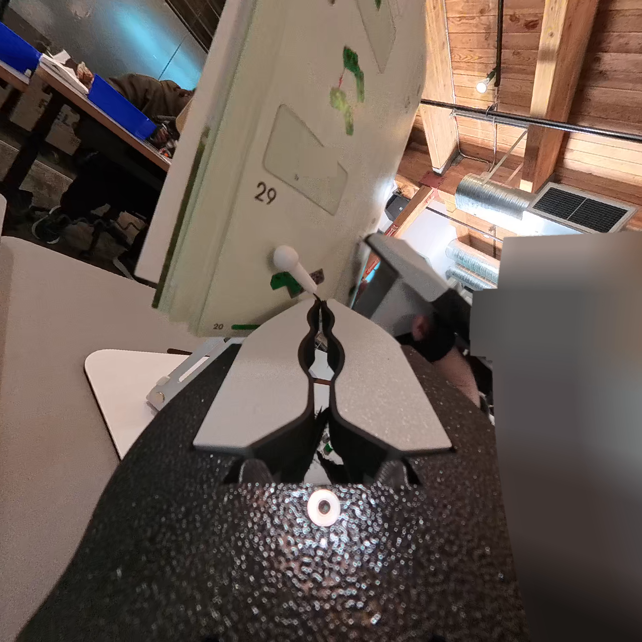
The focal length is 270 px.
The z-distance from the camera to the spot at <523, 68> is 2.439 metres.
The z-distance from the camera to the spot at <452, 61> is 2.843 metres.
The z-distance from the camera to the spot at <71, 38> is 2.289 metres.
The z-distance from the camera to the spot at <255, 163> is 0.084 metres.
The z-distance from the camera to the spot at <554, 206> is 2.472 metres.
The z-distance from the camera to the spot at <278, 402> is 0.074 metres.
